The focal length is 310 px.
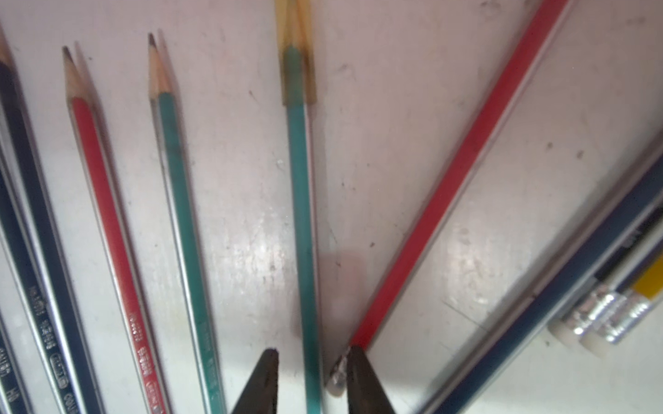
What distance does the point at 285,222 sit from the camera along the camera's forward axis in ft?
0.331

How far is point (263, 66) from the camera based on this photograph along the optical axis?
89 mm

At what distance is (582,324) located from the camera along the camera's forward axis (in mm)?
94

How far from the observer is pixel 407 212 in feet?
0.313

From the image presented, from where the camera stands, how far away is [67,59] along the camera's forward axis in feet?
0.308

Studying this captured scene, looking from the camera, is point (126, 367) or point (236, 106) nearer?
point (236, 106)

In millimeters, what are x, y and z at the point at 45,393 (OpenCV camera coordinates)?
(-128, 77, 136)

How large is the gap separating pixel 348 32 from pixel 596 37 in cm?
6.2

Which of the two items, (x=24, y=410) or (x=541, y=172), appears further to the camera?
(x=24, y=410)

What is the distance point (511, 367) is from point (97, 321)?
0.152 m

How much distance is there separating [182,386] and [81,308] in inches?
1.97

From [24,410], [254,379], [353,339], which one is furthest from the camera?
[24,410]

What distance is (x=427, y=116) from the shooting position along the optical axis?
0.088m

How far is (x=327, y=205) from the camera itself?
98 mm

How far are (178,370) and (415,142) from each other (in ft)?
0.389

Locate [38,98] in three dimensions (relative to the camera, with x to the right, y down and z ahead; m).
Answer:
(-0.101, -0.035, 0.099)

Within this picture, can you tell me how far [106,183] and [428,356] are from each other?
122 millimetres

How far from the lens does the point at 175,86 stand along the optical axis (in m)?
0.093

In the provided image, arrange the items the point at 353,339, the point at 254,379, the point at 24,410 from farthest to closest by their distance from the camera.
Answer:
the point at 24,410
the point at 353,339
the point at 254,379

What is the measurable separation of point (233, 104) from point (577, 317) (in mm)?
116

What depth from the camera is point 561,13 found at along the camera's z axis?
0.077 metres

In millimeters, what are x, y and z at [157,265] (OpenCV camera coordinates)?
(-64, 20, 111)

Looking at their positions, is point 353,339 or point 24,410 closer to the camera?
point 353,339
